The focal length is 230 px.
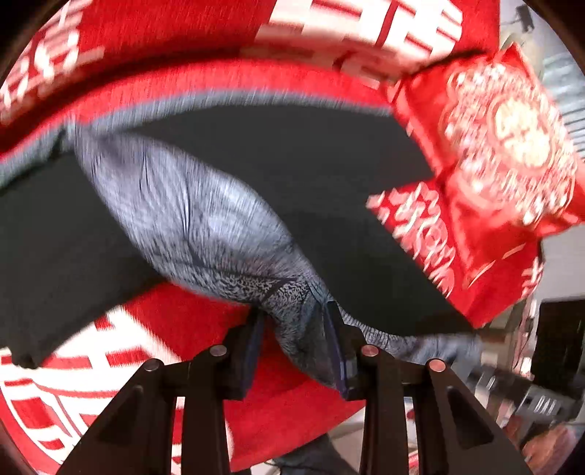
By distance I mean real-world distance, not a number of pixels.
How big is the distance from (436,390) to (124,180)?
220mm

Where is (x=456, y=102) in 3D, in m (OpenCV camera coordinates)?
(0.315, -0.280, 0.279)

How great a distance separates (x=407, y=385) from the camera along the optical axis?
6.1 centimetres

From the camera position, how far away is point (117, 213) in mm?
130

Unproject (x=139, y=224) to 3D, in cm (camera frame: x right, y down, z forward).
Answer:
(-10.9, -1.7, 13.3)

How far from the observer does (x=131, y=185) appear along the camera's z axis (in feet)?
0.44

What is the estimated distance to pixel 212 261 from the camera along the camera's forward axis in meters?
0.14

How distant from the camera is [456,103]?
279 mm

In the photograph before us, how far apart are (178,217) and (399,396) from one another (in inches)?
6.09

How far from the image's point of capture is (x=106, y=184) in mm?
128

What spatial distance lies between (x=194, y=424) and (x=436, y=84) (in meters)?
0.55

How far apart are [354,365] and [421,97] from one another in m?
0.47

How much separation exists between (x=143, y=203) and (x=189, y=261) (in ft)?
0.19

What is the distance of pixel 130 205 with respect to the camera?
133 millimetres

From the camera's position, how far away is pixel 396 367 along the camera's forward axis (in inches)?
2.48

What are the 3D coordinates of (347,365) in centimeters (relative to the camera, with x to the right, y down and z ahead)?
(1.9, 4.1, 6.9)

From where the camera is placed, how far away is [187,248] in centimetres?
13.8
